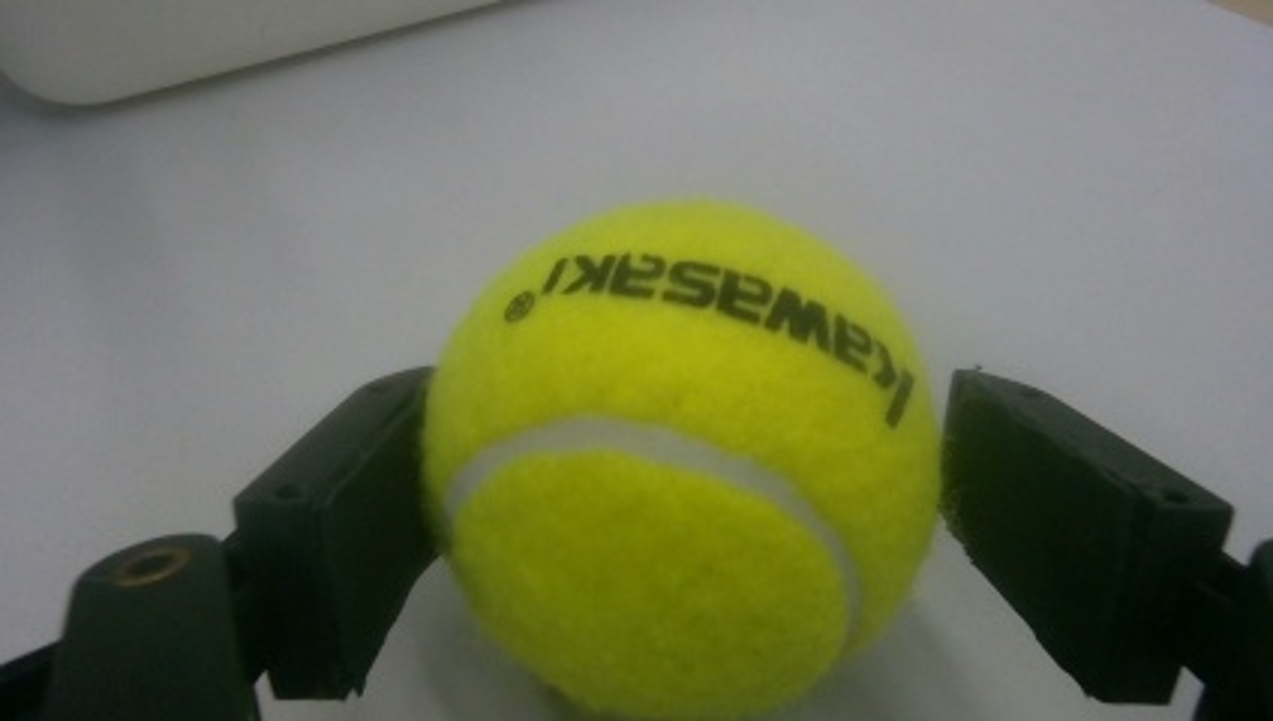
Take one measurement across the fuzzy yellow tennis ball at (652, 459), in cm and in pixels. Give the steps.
True size ~ 5.5 cm
Edges: (427, 459), (935, 459)
Size in pixels = 935 - 427 = 508 px
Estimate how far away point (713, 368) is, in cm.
6.0
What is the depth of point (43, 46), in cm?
16.9
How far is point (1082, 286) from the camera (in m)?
0.163
